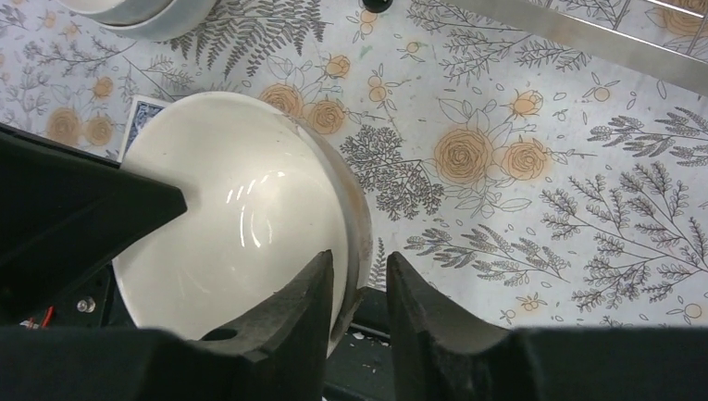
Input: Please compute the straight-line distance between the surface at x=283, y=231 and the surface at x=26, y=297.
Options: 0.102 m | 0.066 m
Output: 0.102 m
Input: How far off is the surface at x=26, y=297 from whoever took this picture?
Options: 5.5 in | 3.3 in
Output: 5.5 in
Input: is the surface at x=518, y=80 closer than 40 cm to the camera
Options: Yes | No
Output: Yes
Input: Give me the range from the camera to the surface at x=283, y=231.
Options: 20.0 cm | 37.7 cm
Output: 20.0 cm
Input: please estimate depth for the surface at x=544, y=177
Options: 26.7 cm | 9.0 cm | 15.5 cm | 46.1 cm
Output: 26.7 cm
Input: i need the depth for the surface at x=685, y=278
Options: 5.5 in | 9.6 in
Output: 9.6 in
